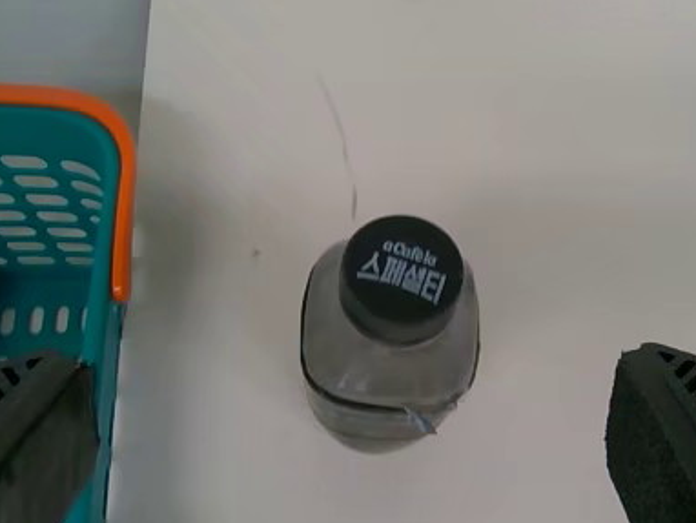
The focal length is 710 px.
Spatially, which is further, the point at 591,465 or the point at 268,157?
the point at 268,157

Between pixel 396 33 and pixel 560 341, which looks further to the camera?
pixel 396 33

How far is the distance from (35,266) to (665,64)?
46.0 centimetres

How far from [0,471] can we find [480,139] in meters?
0.383

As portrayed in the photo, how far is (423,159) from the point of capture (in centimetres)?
42.9

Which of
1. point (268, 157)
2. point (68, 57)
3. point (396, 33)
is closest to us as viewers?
point (268, 157)

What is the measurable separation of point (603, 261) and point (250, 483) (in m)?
0.232

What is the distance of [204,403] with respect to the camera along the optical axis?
0.368m

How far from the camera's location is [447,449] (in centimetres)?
35.9

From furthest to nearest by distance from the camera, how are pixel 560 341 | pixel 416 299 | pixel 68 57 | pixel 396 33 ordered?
1. pixel 68 57
2. pixel 396 33
3. pixel 560 341
4. pixel 416 299

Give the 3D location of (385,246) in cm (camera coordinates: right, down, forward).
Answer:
(1.2, -0.4, 22.5)

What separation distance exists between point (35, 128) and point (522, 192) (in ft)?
0.901

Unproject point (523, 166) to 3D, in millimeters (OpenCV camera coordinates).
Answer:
(107, -57, 429)

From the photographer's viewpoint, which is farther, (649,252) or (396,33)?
(396,33)

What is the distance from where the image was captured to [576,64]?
46.2cm

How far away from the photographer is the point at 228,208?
414mm

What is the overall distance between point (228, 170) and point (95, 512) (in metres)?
0.202

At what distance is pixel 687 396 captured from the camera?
94 millimetres

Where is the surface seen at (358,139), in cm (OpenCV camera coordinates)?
(0.7, -7.3, 43.4)

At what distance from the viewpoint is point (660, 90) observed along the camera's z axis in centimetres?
45.5

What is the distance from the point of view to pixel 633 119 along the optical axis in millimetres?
445

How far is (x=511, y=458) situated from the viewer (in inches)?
14.05

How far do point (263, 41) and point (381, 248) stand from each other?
280 mm
